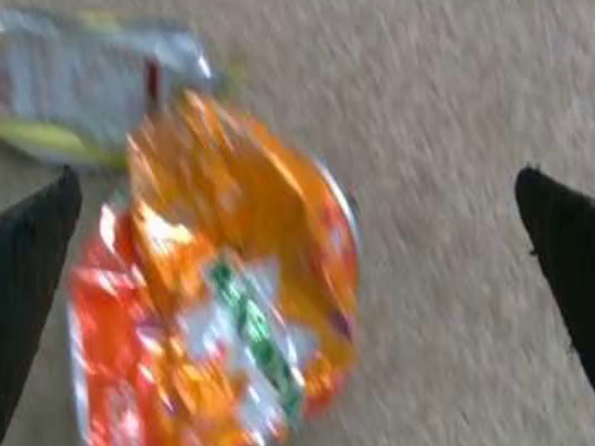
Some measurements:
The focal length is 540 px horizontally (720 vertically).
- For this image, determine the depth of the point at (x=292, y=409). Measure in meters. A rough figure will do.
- about 0.16 m
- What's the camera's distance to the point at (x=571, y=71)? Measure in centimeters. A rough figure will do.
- about 22 cm
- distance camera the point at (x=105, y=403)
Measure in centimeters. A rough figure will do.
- about 14 cm
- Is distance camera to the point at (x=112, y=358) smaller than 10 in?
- yes
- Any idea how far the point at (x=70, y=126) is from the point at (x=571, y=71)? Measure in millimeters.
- about 195 mm
